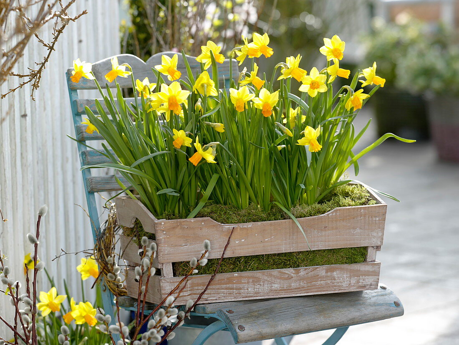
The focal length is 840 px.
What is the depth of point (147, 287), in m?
1.52
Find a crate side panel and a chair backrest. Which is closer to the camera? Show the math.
Crate side panel: at (279, 283), depth ≈ 150.8 cm
Chair backrest: at (91, 104), depth ≈ 178.7 cm
Depths: 150.8 < 178.7
Closer to the camera: crate side panel
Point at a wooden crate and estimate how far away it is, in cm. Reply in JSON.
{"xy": [255, 244], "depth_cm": 148.5}
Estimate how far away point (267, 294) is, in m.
1.51
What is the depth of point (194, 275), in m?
1.49
